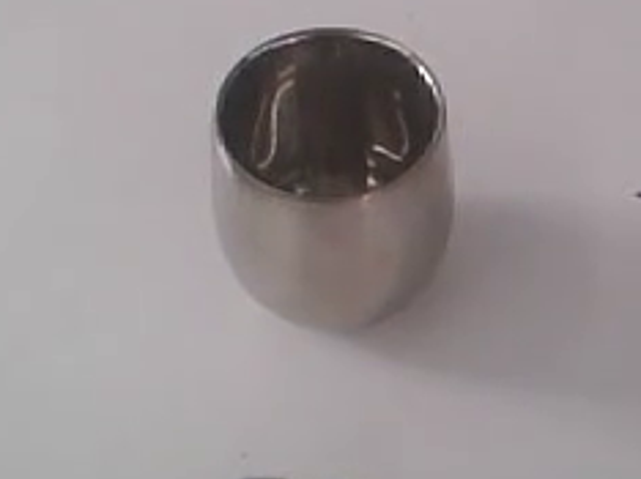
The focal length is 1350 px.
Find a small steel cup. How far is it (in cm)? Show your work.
Location: (330, 140)
Endpoints: (334, 31), (334, 327)
Apparent size = 327 - 31 = 296 px
True size ≈ 9.2 cm
Depth = focal length × true size / apparent size = 1350 × 9.2 / 296 = 42.0 cm
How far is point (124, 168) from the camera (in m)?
0.488
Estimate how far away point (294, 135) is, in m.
0.438
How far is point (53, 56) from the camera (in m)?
0.526
